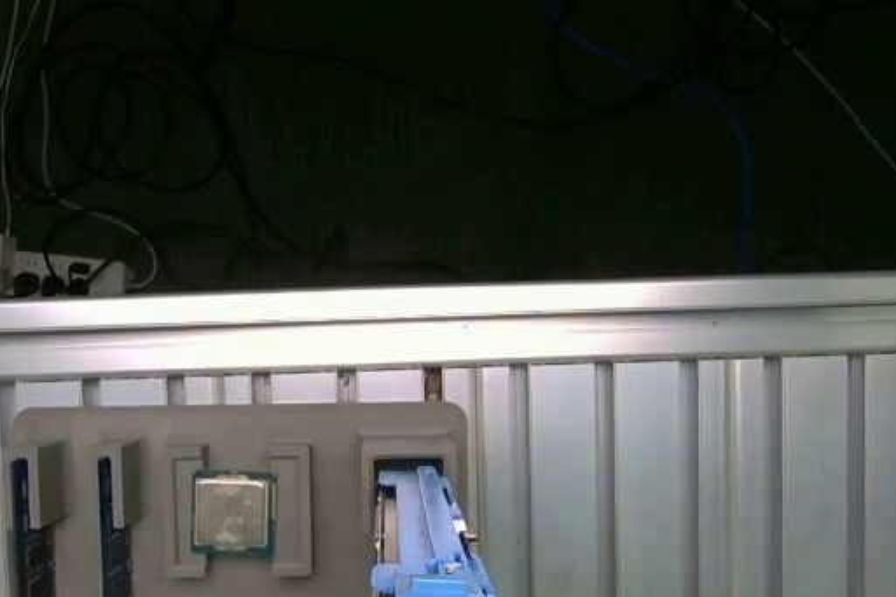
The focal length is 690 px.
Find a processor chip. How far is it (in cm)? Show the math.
Pixel: (231, 514)
Opposite edges: (234, 472), (234, 554)
Size in the image = 554 − 472 = 82 px
Physical size ≈ 3.7 cm
Distance = focal length × physical size ÷ size in the image = 690 × 3.7 ÷ 82 = 31.1 cm
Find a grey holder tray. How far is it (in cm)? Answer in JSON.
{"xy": [337, 442], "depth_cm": 31.6}
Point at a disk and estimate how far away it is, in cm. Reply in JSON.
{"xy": [427, 545], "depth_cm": 17.5}
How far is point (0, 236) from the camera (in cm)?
113.2
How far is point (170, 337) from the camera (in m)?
0.323
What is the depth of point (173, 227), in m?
1.144
